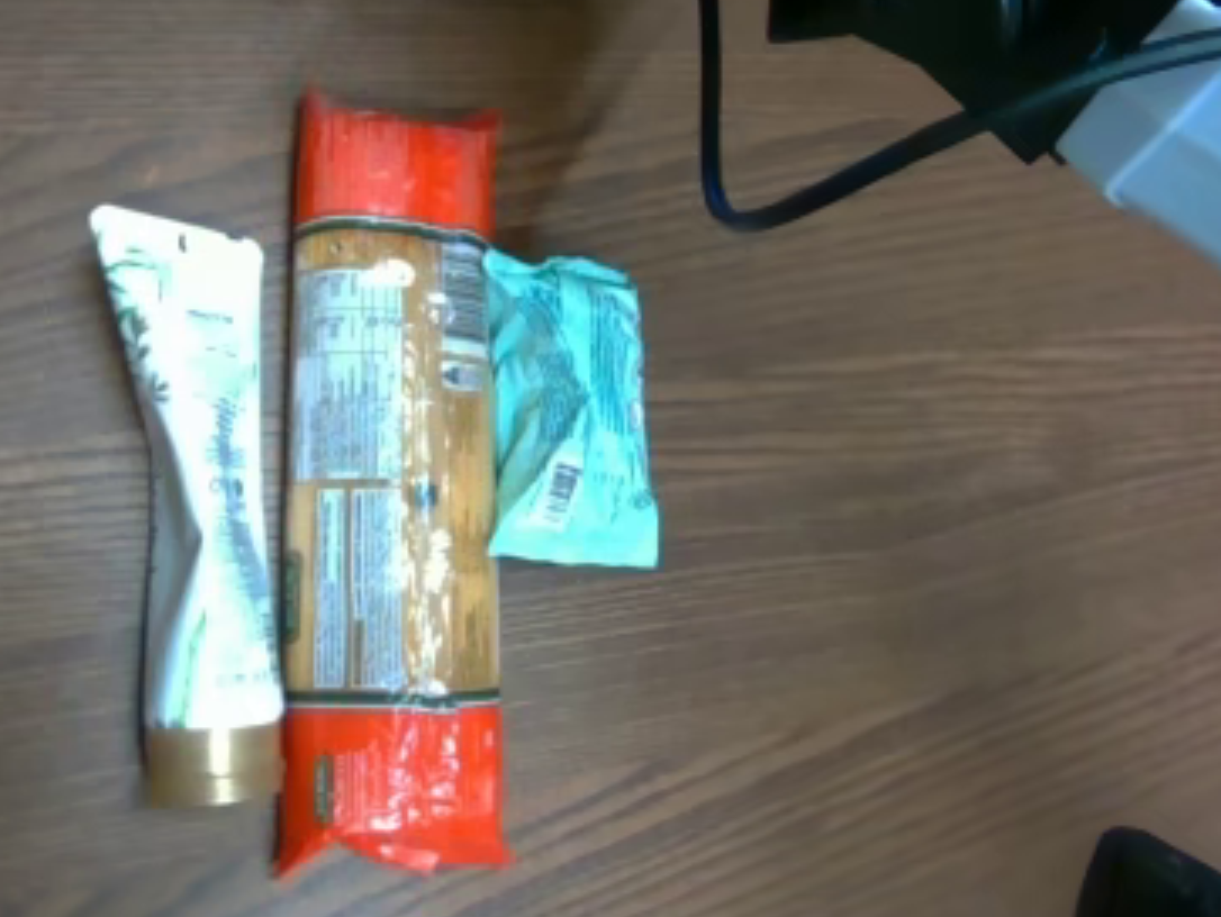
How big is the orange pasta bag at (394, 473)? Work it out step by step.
Real span ≈ 28.5 cm
Opposite edges: (394, 119), (394, 864)
Apparent span = 864 - 119 = 745 px
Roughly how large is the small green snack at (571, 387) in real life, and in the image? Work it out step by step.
Real span ≈ 12.3 cm
Opposite edges: (570, 260), (573, 563)
Apparent span = √((573 - 570)² + (563 - 260)²) = 303 px
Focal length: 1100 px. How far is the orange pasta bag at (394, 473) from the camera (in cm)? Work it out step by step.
Distance from the camera = focal length · real span / apparent span = 1100 · 28.5 / 745 = 42.1 cm
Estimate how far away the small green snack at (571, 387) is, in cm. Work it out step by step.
Distance from the camera = focal length · real span / apparent span = 1100 · 12.3 / 303 = 44.7 cm
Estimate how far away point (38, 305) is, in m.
0.416
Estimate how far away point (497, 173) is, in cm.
48.0
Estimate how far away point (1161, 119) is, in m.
0.237
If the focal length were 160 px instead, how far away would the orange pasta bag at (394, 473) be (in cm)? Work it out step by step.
Distance from the camera = focal length · real span / apparent span = 160 · 28.5 / 745 = 6.1 cm
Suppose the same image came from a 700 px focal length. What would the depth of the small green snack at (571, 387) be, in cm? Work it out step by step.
Distance from the camera = focal length · real span / apparent span = 700 · 12.3 / 303 = 28.4 cm
